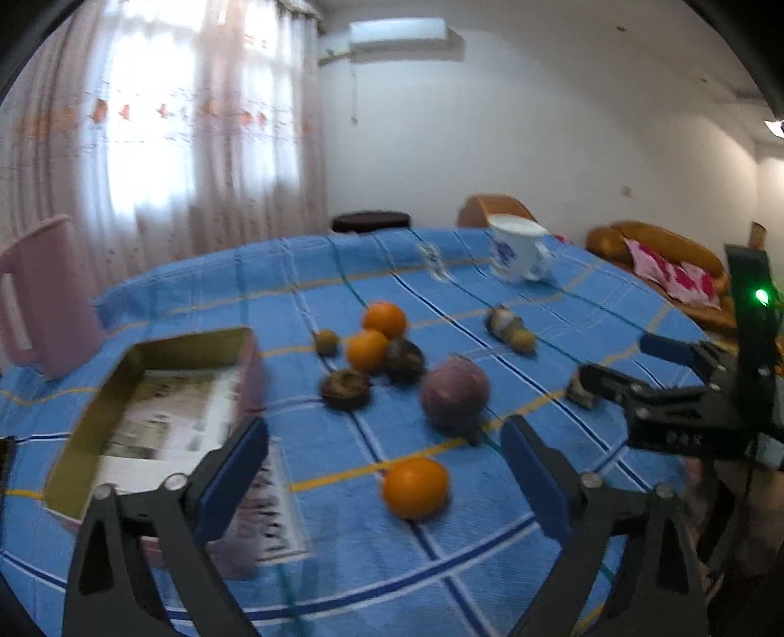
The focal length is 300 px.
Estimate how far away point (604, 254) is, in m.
1.92
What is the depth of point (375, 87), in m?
1.90
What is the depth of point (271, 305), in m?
0.39
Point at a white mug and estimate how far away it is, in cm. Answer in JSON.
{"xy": [518, 255], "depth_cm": 43.5}
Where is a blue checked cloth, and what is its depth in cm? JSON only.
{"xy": [458, 574], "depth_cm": 11.3}
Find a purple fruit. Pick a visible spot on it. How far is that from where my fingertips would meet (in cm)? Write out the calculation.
Where the fingertips would meet: at (382, 413), depth ≈ 13.1 cm
Purple fruit: at (455, 392), depth ≈ 18.5 cm
Forward = object depth − fingertip depth = 18.5 − 13.1 = 5.4 cm
Right of the fingertips ≈ 4.6 cm
Down from the fingertips ≈ 0.2 cm
Distance = √(forward² + right² + down²) = √(5.4² + 4.6² + 0.2²) = 7.1 cm
